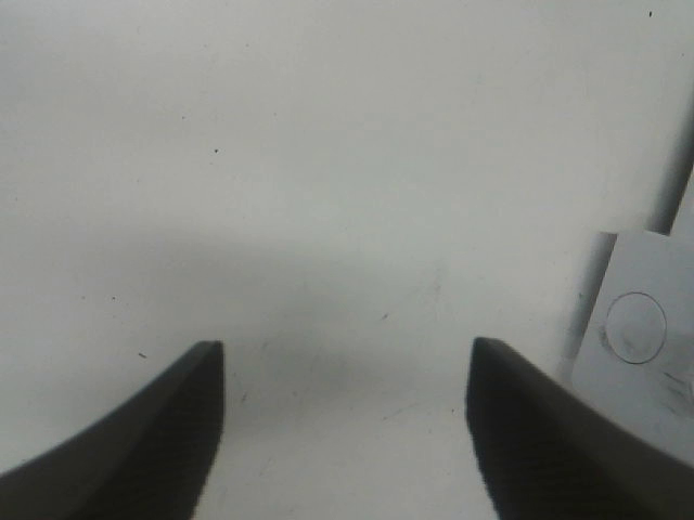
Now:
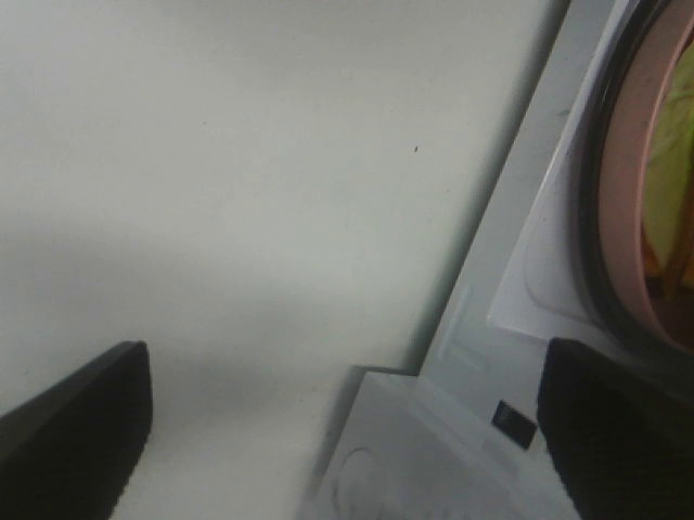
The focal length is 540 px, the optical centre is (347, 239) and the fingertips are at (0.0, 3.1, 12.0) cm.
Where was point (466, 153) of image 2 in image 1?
out of view
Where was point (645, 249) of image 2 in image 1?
out of view
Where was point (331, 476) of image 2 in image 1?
[595, 326]
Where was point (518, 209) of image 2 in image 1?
out of view
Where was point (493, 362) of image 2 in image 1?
out of view
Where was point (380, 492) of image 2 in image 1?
[661, 324]
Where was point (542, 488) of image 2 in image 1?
out of view
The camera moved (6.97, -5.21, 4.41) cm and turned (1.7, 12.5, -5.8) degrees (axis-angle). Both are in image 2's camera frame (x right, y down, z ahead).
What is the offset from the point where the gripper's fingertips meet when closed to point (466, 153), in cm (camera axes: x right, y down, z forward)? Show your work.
In image 1: out of view, so can't triangulate
Depth by eye: about 29.4 cm
Right of the camera = (x - centre x) * depth / focal length = (466 - 347) * 29.4 / 540 = 6.5 cm
Down from the camera = (y - centre y) * depth / focal length = (153 - 239) * 29.4 / 540 = -4.7 cm
From the fingertips = (right, down, depth) - fingertips = (6.5, -4.7, 29.4) - (0.0, 3.1, 12.0) = (6.5, -7.8, 17.4) cm
Between the fingers? no
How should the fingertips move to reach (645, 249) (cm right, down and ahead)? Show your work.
In image 1: out of view, so can't triangulate
Depth by eye: about 27.1 cm
Right of the camera: about 14.8 cm
Down from the camera: about 0.5 cm
From the fingertips = (right, down, depth) - fingertips = (14.8, 0.5, 27.1) - (0.0, 3.1, 12.0) = (14.8, -2.6, 15.1) cm
Between the fingers? no
